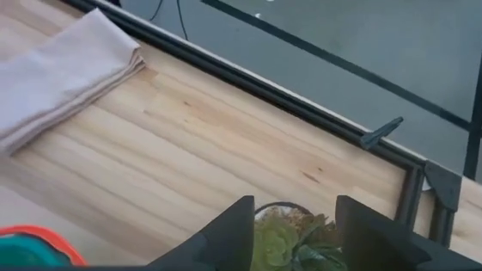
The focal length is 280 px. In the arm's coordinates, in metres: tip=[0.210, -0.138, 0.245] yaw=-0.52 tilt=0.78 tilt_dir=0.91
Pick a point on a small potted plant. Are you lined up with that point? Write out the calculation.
Small potted plant: pixel (292, 248)
Going straight down, the gripper lands at: (253, 254)
Gap right in the image ≈ 0.035 m
Gap up in the image ≈ 0.002 m
Image right, in the arm's axes = (cos(yaw), sin(yaw)) = (cos(-0.52), sin(-0.52)) = (0.868, -0.497)
Image up, in the arm's axes = (-sin(yaw), cos(yaw)) = (0.497, 0.868)
Move = gap right × image right + gap up × image up = 0.035 × (0.868, -0.497) + 0.002 × (0.497, 0.868) = (0.031, -0.016) m
Target = tip + move = (0.210, -0.138) + (0.031, -0.016) = (0.241, -0.154) m
Length of the move = √(0.031² + (-0.016)²) = 0.035 m
Lined up (within 0.02 m)? 0.035 ≥ 0.02, so no
